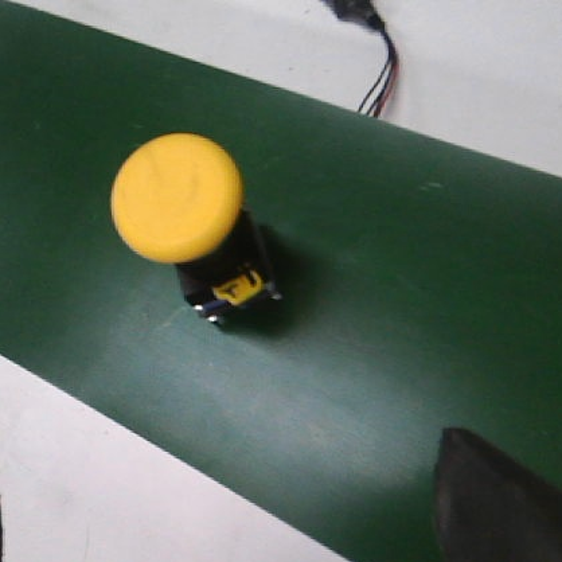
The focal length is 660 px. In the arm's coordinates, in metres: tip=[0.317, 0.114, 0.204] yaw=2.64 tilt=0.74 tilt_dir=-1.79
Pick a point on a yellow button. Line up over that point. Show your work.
Yellow button: at (176, 188)
Where the gripper would land: (304, 511)
Offset right in the image ≈ -0.016 m
Offset up in the image ≈ 0.077 m
Image right, in the arm's axes = (cos(yaw), sin(yaw)) = (cos(2.64), sin(2.64)) = (-0.877, 0.481)
Image up, in the arm's axes = (-sin(yaw), cos(yaw)) = (-0.481, -0.877)
Move = offset right * image right + offset up * image up = -0.016 * (-0.877, 0.481) + 0.077 * (-0.481, -0.877) = (-0.023, -0.075) m
Target = tip + move = (0.317, 0.114) + (-0.023, -0.075) = (0.294, 0.039) m
Distance to move = sqrt((-0.023)^2 + (-0.075)^2) = 0.078 m
Lined up before the move (within 0.02 m)? 0.078 >= 0.02, so no
